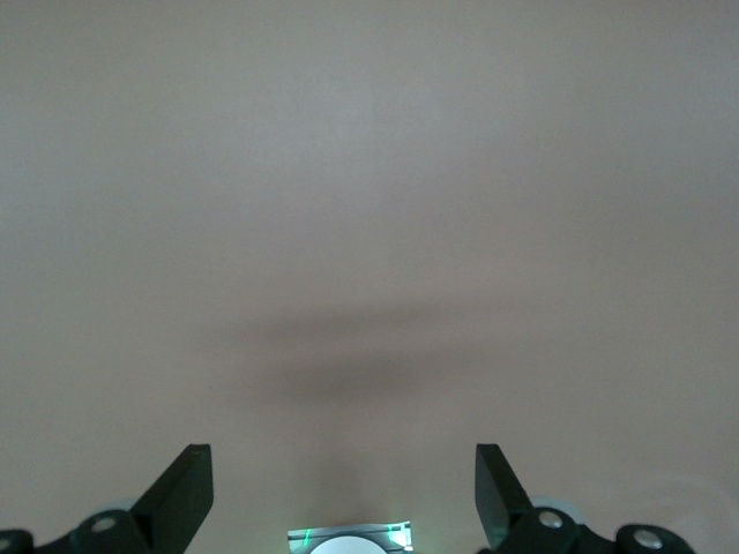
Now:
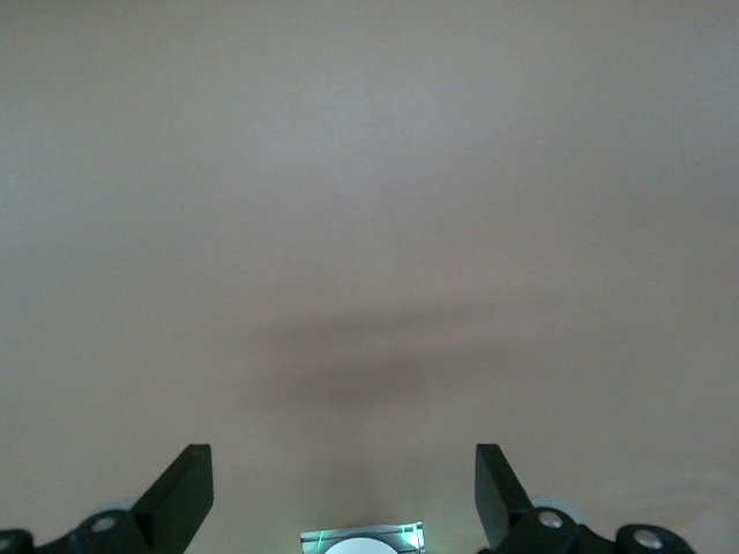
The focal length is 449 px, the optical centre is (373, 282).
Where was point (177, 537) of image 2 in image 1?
on the gripper
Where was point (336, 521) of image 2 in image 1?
[324, 519]
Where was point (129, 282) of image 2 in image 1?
[119, 271]
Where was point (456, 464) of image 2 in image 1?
[447, 464]
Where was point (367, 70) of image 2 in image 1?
[373, 64]
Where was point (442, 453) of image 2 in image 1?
[434, 452]
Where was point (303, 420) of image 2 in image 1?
[294, 417]
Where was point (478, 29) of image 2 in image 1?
[486, 28]
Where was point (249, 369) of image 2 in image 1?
[241, 364]
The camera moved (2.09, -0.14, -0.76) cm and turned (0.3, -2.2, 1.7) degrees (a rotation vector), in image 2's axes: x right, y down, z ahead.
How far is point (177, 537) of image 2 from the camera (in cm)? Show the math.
In image 1: it moves with the camera, so can't triangulate
Estimated depth: about 12.5 cm
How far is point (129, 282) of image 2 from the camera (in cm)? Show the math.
In image 1: (119, 271)
Lens distortion: small
Corrected for the turn = (119, 271) rotated by (-0.3, 2.2, -1.7) degrees = (141, 281)
Disparity in x = 141 - 129 = 12 px
Pixels from centre = 141 - 373 = -232 px
Depth = (focal length * move right - pixels from centre * move ahead) / disparity = (449 * 2.09 - (-232) * (-0.76)) / 12 = (938.41 - 176.32) / 12 = 762.09 / 12 = 63.5 cm
